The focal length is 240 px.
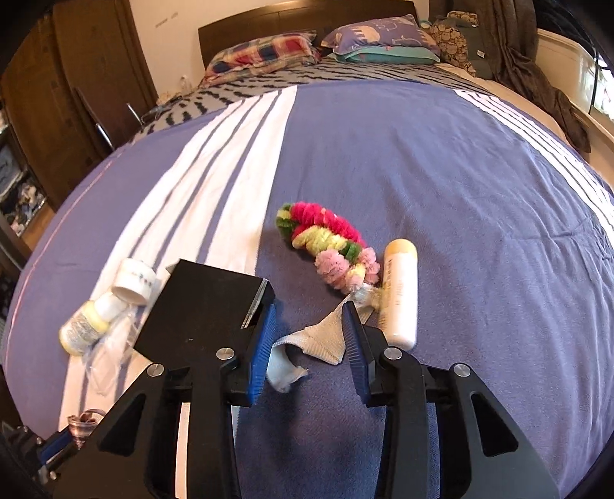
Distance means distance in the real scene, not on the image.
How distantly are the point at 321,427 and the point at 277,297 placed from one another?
80 mm

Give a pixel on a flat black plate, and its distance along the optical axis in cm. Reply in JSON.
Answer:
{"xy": [203, 303], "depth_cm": 12.3}

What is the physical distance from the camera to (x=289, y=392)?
0.104 m

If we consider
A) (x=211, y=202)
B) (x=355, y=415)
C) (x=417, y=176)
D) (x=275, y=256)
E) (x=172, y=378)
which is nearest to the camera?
(x=172, y=378)

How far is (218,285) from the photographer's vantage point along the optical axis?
12.9 cm

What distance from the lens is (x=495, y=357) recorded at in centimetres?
8.8

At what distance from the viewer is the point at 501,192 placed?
0.176m

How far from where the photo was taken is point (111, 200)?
1.042ft

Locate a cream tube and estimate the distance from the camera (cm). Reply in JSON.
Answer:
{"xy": [399, 292], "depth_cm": 11.4}

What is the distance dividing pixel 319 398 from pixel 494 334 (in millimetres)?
102

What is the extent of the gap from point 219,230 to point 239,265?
1.90 inches

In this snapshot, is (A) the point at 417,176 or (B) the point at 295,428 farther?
(A) the point at 417,176

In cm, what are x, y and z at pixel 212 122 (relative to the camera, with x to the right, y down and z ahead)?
(-22.0, -30.5, 46.0)

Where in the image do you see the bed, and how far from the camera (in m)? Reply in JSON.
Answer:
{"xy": [461, 173], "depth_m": 0.199}

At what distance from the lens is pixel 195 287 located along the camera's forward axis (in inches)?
5.15

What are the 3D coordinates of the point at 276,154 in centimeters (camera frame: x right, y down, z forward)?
(-3.5, -11.7, 26.4)

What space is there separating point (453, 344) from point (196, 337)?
0.446ft

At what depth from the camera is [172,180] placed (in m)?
0.292

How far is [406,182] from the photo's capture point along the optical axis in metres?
0.195

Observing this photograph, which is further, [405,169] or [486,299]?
[405,169]
